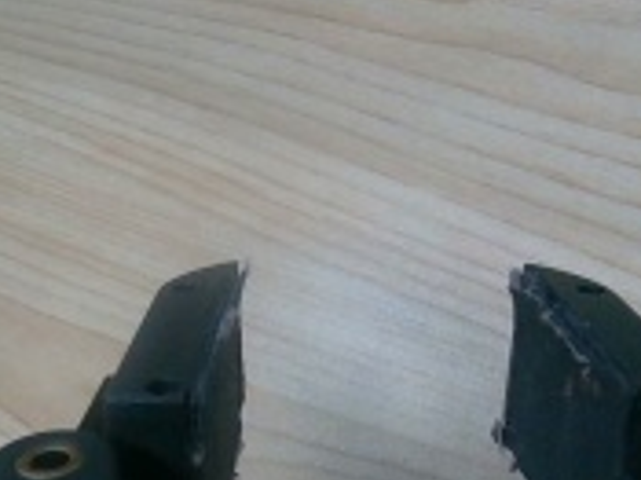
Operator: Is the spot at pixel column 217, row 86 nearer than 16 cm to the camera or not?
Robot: Nope.
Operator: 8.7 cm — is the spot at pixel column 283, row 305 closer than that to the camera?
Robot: Nope.
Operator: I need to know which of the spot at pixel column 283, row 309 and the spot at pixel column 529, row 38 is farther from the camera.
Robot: The spot at pixel column 529, row 38.
